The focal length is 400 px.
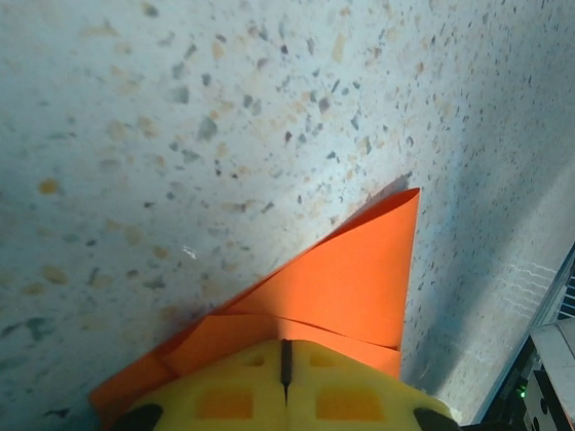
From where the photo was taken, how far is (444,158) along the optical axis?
0.444 ft

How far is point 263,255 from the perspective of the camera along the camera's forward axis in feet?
0.266

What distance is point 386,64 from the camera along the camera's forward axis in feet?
0.310

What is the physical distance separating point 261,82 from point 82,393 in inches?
2.25

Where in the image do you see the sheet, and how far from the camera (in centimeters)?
(348, 288), 10.8 centimeters

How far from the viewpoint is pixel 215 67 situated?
0.061 meters

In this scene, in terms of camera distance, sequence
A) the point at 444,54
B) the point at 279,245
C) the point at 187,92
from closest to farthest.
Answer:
the point at 187,92 < the point at 279,245 < the point at 444,54

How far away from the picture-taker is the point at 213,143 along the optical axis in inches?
2.54

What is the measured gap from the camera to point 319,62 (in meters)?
0.077

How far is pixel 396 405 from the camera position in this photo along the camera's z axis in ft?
0.208

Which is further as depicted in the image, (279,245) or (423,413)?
(279,245)

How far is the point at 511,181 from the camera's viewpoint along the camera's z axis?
0.212m

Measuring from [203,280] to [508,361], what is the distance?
17.29 inches

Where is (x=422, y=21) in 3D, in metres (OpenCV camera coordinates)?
(0.034, -0.049, 0.101)

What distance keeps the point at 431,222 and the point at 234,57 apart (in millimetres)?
105

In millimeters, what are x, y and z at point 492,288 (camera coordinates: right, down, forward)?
(128, 46, 251)

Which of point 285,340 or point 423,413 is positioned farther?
point 285,340

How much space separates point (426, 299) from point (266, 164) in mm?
117
